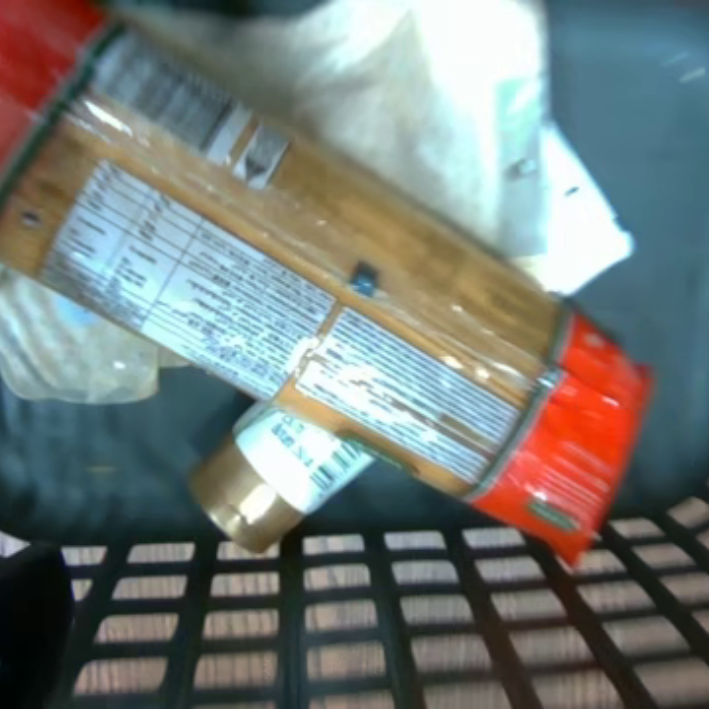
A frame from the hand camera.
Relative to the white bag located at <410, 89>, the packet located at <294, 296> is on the left in the image.
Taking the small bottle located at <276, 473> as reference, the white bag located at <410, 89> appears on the right side in the photo.
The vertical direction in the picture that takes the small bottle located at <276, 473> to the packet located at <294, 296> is up.
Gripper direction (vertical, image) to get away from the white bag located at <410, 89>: down.
